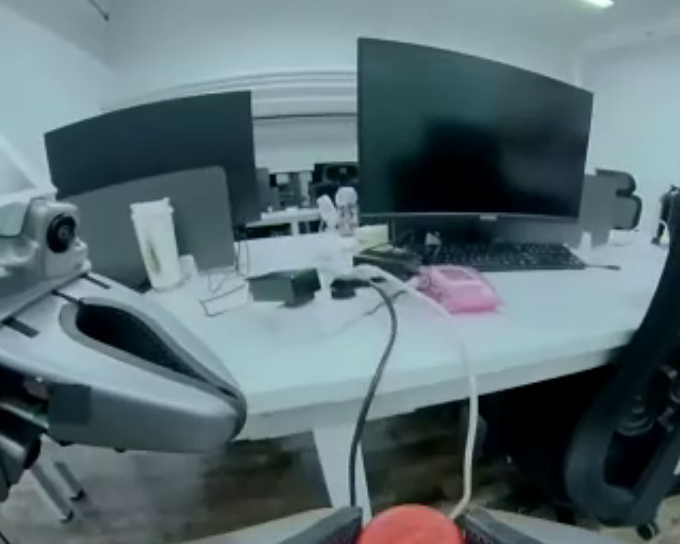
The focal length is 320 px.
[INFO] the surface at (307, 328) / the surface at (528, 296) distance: 36.2 cm
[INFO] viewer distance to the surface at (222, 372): 15.6 cm
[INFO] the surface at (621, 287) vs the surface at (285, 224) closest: The surface at (621, 287)
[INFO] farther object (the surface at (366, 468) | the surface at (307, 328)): The surface at (366, 468)
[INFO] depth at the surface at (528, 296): 47.8 cm
